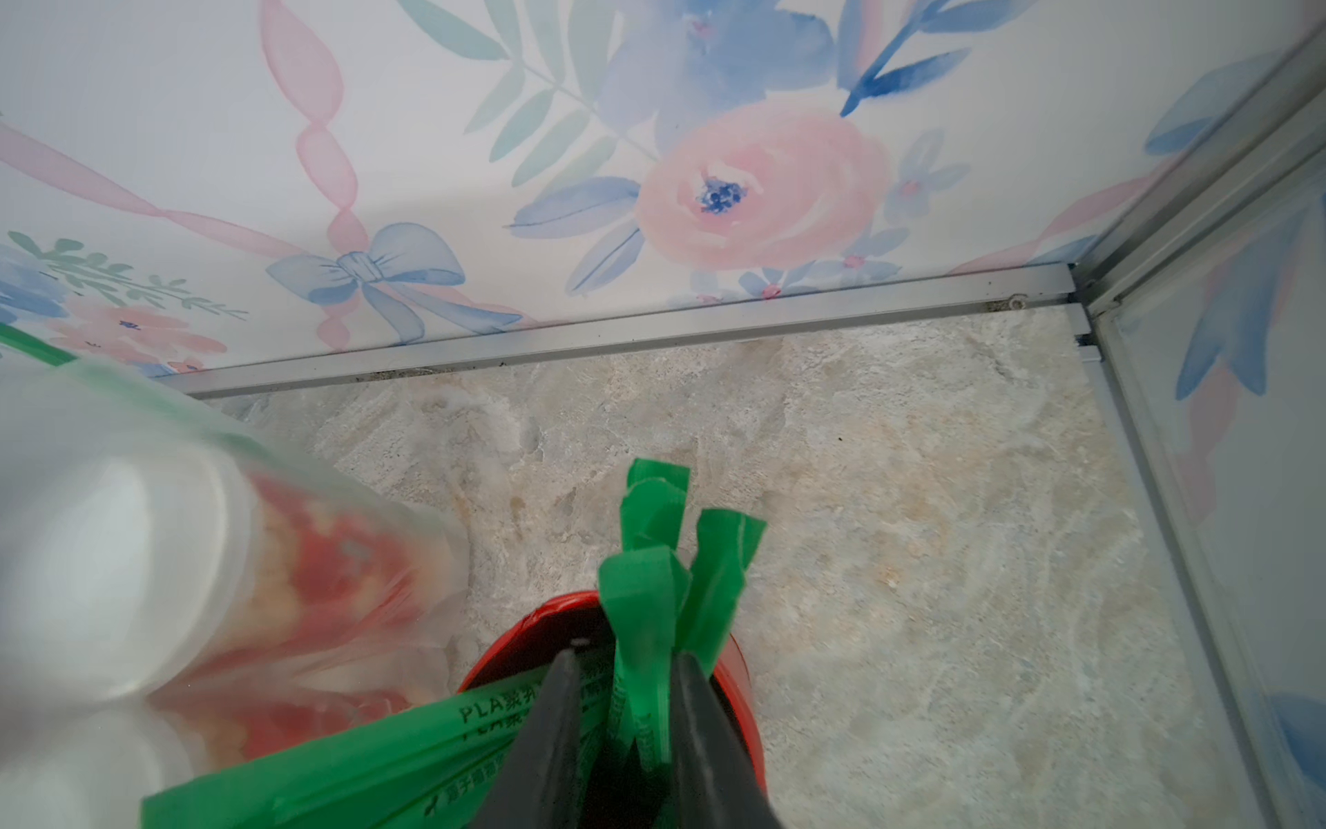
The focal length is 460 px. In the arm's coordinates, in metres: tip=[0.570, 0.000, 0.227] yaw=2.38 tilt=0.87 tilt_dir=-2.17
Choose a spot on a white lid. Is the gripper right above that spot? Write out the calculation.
White lid: at (126, 562)
Going straight down, the gripper lands at: (699, 639)
Error right in the picture ≈ -0.180 m
Error up in the picture ≈ 0.026 m
Picture right, in the arm's axes = (cos(yaw), sin(yaw)) = (cos(2.38), sin(2.38)) = (-0.724, 0.690)
Picture up, in the arm's axes = (-sin(yaw), cos(yaw)) = (-0.690, -0.724)
Move = error right · picture right + error up · picture up = -0.180 · (-0.724, 0.690) + 0.026 · (-0.690, -0.724) = (0.112, -0.143) m
Target = tip + move = (0.570, 0.000) + (0.112, -0.143) = (0.682, -0.143) m
Length of the move = √(0.112² + (-0.143)²) = 0.182 m
Lined up (within 0.02 m)? 0.182 ≥ 0.02, so no
